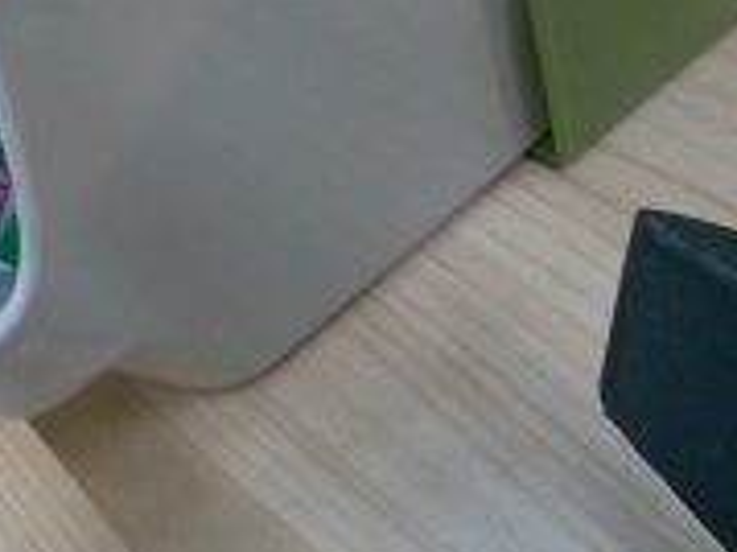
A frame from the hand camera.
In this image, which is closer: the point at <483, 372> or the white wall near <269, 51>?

white wall near <269, 51>

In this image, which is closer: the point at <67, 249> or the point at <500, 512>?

point at <67, 249>

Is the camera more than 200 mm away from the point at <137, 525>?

No

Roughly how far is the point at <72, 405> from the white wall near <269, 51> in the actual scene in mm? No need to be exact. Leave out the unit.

86

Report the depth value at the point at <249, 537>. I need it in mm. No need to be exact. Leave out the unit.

153

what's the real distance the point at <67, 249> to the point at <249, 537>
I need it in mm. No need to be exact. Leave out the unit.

68

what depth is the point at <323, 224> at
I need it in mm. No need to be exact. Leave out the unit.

155

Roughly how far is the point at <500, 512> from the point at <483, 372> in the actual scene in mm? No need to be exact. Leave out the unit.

27

